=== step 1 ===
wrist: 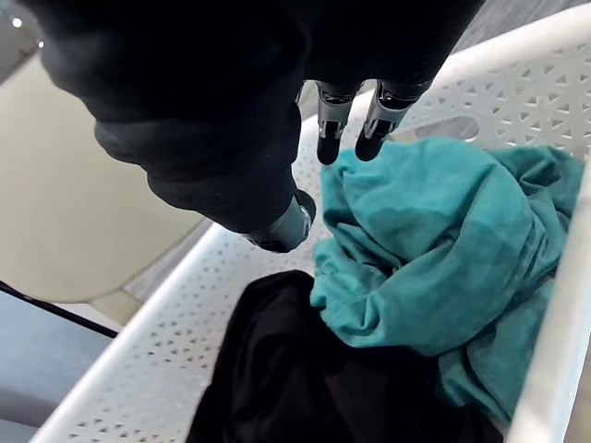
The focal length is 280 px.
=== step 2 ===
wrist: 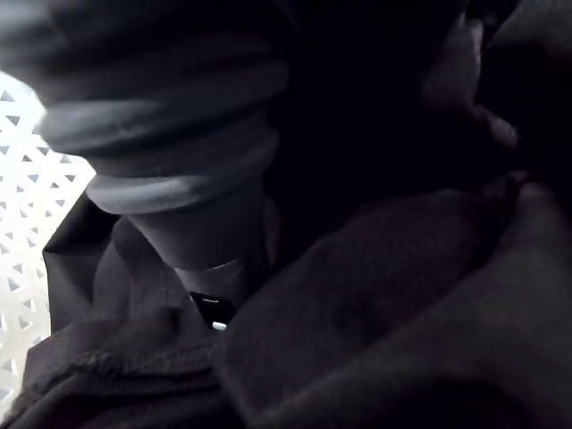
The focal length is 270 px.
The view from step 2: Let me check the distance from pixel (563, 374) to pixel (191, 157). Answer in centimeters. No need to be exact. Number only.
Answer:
7
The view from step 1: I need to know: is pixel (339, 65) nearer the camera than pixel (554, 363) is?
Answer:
yep
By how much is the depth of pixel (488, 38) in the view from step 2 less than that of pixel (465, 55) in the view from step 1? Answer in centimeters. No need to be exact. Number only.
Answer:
8
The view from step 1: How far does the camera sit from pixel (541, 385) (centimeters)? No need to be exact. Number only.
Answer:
10
